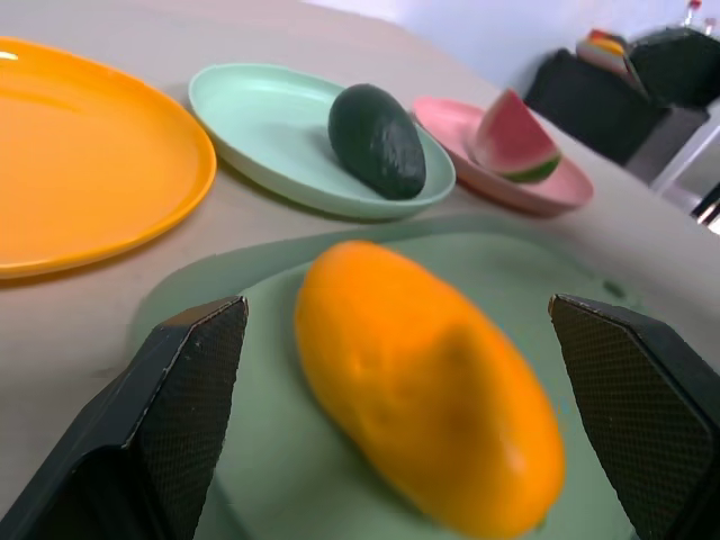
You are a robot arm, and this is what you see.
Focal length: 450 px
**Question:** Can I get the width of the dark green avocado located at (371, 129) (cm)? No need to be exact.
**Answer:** 6 cm

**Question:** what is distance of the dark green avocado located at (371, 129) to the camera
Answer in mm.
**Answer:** 291 mm

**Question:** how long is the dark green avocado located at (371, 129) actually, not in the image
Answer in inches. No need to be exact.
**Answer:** 3 in

